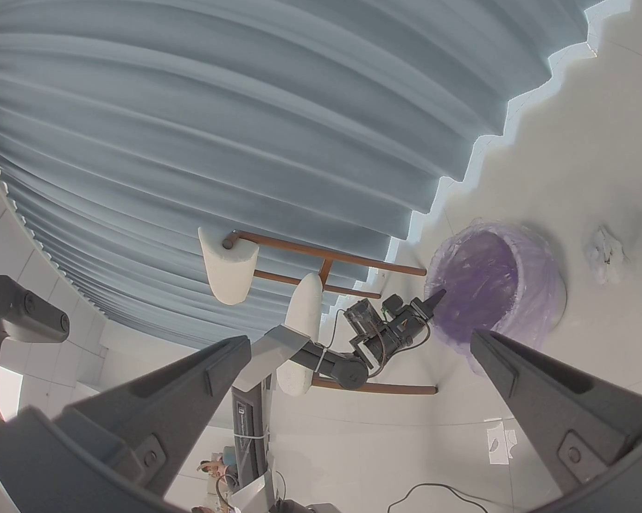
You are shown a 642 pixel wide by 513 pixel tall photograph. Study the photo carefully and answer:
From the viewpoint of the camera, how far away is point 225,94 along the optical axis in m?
0.64

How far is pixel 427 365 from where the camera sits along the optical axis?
2.464 feet

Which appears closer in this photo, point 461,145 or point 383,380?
point 461,145

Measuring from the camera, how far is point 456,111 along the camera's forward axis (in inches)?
22.19

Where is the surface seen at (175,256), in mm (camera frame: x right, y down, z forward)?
(-887, 19, 1382)

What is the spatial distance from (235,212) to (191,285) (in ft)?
3.33

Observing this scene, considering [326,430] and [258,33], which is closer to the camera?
[258,33]

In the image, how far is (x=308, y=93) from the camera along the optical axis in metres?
0.56

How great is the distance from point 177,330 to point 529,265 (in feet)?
10.80

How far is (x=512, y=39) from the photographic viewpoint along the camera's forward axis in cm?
32.1

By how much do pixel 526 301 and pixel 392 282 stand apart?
0.81m

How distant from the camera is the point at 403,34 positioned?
427mm

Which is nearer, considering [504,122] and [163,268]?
[504,122]

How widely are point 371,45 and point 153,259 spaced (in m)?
1.72

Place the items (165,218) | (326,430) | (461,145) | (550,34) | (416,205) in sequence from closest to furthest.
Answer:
(550,34) → (461,145) → (416,205) → (165,218) → (326,430)

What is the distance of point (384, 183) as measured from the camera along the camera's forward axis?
80.4 centimetres

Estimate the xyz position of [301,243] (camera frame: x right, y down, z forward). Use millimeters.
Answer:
(-90, -60, 1105)

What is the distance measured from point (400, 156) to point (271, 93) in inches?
18.89

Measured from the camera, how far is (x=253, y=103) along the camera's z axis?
2.172 ft

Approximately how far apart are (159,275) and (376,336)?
68.90 inches

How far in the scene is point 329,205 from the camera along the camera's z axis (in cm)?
92.2

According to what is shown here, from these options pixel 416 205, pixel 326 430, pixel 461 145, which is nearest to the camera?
pixel 461 145

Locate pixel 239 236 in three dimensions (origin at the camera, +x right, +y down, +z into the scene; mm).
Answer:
(-240, -55, 699)
